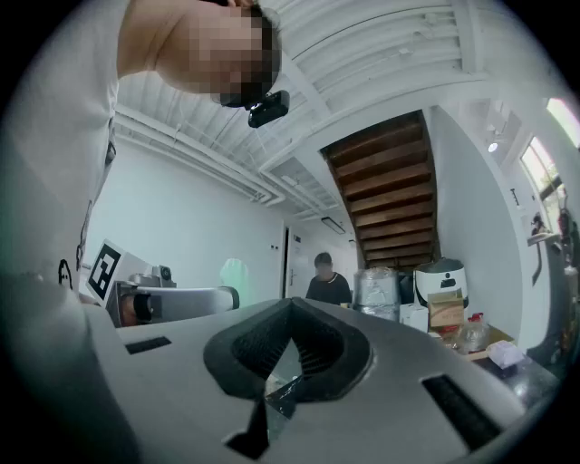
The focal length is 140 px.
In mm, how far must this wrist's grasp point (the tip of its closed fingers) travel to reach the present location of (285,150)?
1633

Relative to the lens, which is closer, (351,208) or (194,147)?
(194,147)

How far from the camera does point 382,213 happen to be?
1795 millimetres

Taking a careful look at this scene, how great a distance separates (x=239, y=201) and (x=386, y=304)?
2.518 m

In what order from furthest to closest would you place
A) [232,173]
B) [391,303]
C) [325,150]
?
1. [232,173]
2. [325,150]
3. [391,303]

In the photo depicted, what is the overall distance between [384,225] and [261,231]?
209.4cm

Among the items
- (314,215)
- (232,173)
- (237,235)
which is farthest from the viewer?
(314,215)

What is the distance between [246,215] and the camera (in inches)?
89.30

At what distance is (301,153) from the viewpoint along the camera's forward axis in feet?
4.965

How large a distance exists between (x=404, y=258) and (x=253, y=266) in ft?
8.773

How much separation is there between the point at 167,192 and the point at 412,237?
363.3cm

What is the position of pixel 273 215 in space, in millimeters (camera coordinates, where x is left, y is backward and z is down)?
(302, -2728, -361)

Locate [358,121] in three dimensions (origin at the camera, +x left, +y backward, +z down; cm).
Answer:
(-68.6, -103.4, -108.9)

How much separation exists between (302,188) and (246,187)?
0.956 metres

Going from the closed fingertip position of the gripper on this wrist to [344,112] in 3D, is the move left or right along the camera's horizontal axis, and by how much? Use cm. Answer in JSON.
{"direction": "right", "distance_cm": 53.3}

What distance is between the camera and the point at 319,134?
124.2 cm

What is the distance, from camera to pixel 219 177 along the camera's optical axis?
183.7cm

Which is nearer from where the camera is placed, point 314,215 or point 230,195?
point 230,195

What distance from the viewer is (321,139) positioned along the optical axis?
4.242 ft

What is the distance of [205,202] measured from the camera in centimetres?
179.7

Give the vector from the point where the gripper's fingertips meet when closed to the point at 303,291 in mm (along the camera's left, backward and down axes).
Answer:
(-339, -2800, 1243)

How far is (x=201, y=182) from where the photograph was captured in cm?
178.0

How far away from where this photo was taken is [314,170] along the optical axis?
70.46 inches

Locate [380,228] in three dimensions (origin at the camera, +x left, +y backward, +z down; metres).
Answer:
(-1.483, -1.970, -0.071)

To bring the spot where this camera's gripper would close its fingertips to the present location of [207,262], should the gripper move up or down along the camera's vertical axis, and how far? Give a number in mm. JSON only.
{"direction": "down", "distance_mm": 347}

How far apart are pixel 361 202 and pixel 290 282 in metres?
1.958

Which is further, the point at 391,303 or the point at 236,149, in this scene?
the point at 236,149
